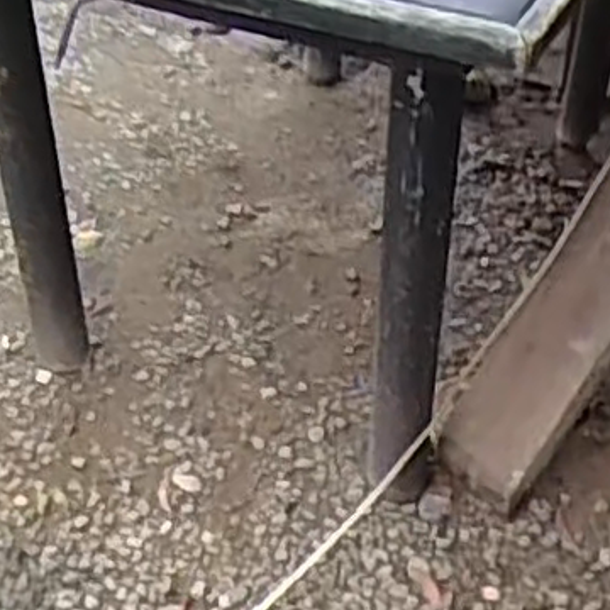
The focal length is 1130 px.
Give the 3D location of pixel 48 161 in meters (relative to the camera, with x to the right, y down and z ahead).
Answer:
(-0.353, -0.197, 1.569)

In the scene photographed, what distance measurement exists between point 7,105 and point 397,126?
0.549m

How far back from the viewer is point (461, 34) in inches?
41.35

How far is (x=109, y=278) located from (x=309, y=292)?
34.5 centimetres

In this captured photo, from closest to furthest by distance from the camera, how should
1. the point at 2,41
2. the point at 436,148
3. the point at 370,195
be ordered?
1. the point at 436,148
2. the point at 2,41
3. the point at 370,195

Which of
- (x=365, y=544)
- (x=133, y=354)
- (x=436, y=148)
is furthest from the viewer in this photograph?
(x=133, y=354)

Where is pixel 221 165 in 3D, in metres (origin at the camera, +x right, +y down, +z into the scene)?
(-0.164, -0.275, 2.225)

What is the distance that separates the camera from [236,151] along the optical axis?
89.17 inches

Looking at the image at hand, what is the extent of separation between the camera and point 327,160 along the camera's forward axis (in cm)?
223.9

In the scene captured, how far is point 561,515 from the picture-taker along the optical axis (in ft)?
5.362

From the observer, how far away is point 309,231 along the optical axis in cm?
209.4

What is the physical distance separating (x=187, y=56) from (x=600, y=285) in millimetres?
1217

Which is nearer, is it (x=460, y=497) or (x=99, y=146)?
(x=460, y=497)

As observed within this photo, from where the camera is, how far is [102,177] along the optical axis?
2.157m

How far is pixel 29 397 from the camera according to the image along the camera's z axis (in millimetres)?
1760

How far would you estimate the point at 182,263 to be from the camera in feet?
6.604

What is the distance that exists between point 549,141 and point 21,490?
4.482 ft

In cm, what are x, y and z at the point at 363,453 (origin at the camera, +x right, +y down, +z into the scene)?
(8.8, 22.3, 170.2)

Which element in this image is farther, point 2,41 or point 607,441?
point 607,441

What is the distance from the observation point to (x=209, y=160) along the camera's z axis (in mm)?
2226

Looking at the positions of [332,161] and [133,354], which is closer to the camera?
[133,354]

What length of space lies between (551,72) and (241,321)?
1.031 meters

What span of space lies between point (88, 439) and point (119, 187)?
60.3 cm
